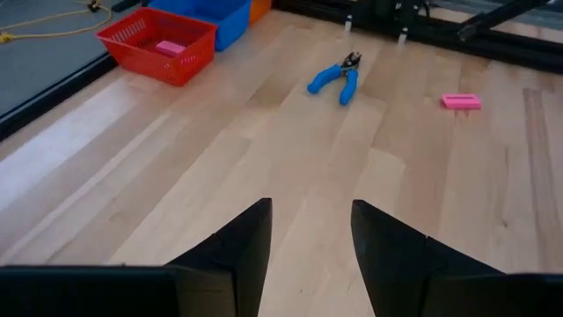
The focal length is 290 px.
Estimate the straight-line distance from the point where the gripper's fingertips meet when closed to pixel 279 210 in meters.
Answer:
0.201

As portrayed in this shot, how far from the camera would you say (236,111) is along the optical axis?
0.408 meters

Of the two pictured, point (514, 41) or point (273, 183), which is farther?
point (514, 41)

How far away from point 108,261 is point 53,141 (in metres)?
0.201

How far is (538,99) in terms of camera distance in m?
0.441

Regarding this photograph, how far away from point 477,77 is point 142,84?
547 mm

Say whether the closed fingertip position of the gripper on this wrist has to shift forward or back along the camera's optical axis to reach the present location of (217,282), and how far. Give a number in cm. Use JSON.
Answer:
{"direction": "back", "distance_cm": 6.2}

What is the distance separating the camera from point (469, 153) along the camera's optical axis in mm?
366

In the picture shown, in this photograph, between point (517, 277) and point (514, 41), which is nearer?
point (517, 277)

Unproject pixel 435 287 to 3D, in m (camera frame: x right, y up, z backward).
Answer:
(0.030, -0.025, -0.056)

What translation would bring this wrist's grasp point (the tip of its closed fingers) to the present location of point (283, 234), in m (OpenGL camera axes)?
(-0.011, -0.055, -0.180)

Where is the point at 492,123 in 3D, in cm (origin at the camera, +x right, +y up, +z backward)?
(29.7, 5.4, -40.2)

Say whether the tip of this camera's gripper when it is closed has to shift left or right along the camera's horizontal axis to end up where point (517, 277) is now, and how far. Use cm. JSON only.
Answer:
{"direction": "right", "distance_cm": 2.2}

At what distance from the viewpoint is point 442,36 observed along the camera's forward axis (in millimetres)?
526

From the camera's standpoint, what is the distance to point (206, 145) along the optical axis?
1.194 feet

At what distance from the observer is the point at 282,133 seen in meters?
0.381

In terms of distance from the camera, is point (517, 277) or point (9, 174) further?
point (9, 174)

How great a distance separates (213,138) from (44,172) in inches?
7.82

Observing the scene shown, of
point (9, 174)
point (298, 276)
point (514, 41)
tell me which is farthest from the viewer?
point (514, 41)

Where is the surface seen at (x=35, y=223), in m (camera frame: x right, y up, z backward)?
(-0.257, -0.063, -0.291)

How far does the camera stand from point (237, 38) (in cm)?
52.9

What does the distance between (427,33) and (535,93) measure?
20.4 centimetres

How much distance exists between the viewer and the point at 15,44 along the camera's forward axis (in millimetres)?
2026

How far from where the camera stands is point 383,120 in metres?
0.402

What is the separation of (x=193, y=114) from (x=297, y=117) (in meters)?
0.146

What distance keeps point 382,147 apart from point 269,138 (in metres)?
0.146

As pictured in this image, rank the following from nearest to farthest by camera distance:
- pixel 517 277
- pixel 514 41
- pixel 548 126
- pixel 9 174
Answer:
pixel 517 277 → pixel 9 174 → pixel 548 126 → pixel 514 41
